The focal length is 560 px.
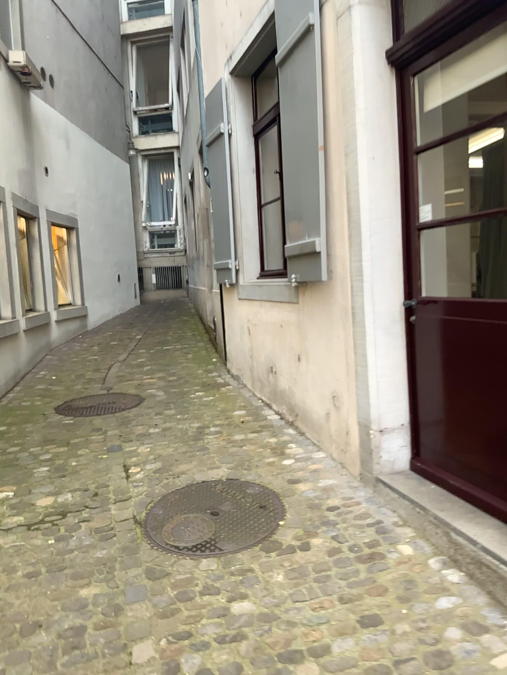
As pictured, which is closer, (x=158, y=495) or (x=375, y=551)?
(x=375, y=551)

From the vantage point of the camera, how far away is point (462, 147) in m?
3.08

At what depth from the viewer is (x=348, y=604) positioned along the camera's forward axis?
6.95 ft

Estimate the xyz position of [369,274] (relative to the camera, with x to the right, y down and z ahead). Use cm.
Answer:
(59, -28, 283)

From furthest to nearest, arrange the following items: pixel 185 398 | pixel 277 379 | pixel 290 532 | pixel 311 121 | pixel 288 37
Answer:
1. pixel 185 398
2. pixel 277 379
3. pixel 288 37
4. pixel 311 121
5. pixel 290 532

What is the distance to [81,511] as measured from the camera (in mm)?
2916

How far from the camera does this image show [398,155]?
2.75 meters

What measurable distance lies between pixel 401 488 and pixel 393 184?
4.86 ft

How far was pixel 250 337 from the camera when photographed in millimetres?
4863

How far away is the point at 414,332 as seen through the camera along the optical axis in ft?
9.39

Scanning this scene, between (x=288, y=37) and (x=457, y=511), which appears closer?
(x=457, y=511)

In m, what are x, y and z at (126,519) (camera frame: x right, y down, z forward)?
(-0.63, 0.94, 2.81)

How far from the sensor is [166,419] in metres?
4.25

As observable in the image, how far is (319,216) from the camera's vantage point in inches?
121

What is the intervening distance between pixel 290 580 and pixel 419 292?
1.49 meters

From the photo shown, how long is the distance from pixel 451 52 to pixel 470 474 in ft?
6.21

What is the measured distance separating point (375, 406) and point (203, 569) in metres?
1.16

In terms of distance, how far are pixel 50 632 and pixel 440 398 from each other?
6.33ft

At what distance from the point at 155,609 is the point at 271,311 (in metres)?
2.45

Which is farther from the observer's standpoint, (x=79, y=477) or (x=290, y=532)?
(x=79, y=477)

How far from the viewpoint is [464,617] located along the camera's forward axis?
2.02 meters

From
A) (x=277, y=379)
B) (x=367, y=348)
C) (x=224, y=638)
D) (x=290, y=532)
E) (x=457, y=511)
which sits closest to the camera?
(x=224, y=638)

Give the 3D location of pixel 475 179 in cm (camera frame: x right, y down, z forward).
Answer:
(124, -84, 314)
